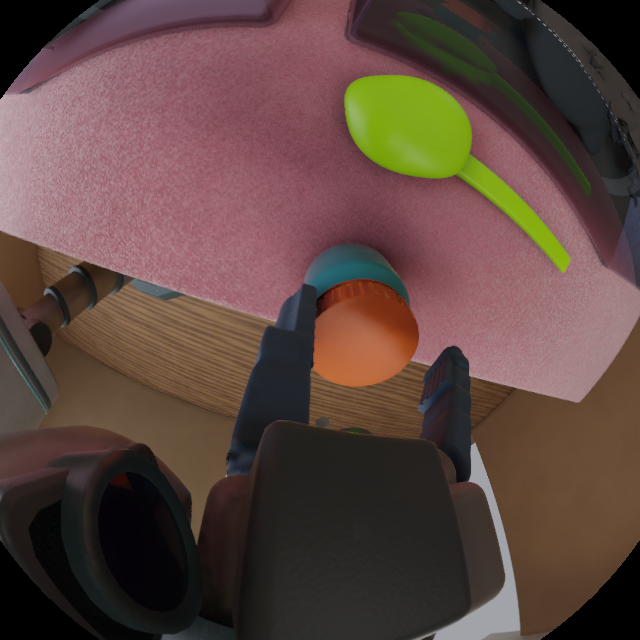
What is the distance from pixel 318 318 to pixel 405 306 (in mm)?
50

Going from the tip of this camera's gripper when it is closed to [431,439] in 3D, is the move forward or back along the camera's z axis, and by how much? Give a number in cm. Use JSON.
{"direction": "back", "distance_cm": 6.2}

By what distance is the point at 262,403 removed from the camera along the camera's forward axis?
0.06 metres

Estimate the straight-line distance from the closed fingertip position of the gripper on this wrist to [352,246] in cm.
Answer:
6.8

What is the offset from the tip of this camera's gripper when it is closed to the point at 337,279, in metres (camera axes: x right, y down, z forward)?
(0.017, -0.018, -0.004)

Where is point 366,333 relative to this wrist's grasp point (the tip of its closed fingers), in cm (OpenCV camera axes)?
(3.3, 1.5, -1.7)

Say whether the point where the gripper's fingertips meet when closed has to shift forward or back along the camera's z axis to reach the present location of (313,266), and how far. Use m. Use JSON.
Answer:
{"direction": "forward", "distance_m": 0.032}

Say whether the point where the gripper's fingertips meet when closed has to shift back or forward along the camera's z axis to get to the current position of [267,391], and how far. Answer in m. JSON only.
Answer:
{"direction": "back", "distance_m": 0.085}

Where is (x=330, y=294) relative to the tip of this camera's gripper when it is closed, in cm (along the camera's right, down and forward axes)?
(1.2, -0.8, -1.3)

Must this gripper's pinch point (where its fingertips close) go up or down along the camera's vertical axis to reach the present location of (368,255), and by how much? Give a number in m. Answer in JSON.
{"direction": "up", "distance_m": 0.039}

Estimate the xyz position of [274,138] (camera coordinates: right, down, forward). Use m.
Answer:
(-0.036, -0.145, 0.145)

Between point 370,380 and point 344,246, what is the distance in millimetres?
105

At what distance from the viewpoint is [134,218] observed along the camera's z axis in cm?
17.2

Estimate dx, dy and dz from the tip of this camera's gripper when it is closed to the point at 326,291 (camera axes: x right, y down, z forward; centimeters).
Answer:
(1.0, -1.0, -0.8)

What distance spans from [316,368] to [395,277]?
0.08 meters

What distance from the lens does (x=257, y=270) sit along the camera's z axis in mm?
209

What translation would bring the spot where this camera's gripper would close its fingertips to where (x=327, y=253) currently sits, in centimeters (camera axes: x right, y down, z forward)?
(1.2, -4.6, 3.1)

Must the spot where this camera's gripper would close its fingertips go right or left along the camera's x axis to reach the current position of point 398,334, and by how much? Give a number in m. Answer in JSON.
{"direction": "right", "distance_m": 0.053}

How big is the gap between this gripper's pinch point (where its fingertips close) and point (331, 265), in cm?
3.3

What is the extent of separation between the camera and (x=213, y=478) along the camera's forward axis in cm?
118.4
